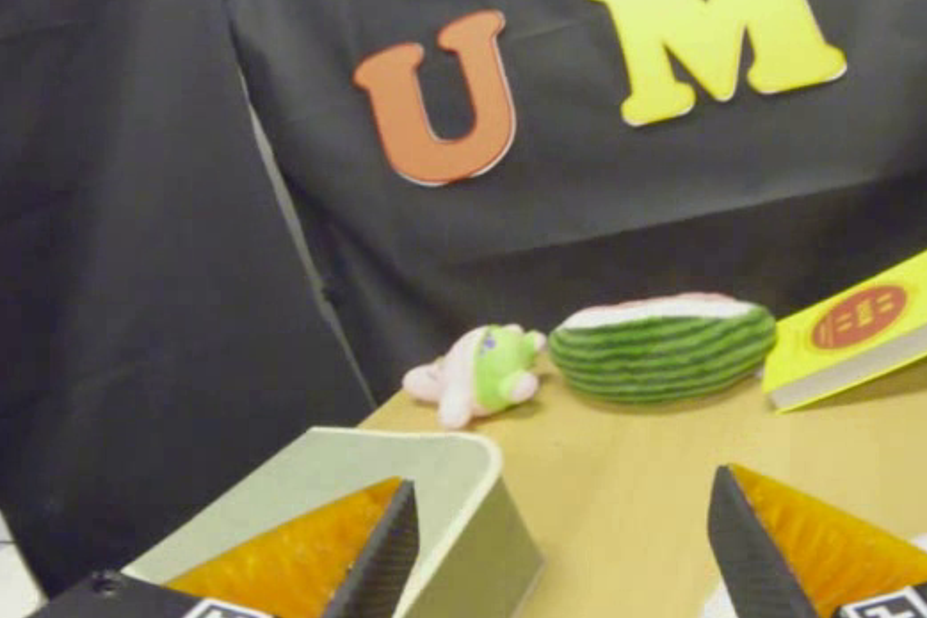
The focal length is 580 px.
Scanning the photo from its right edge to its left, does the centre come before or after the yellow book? after
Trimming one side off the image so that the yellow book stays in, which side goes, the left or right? left
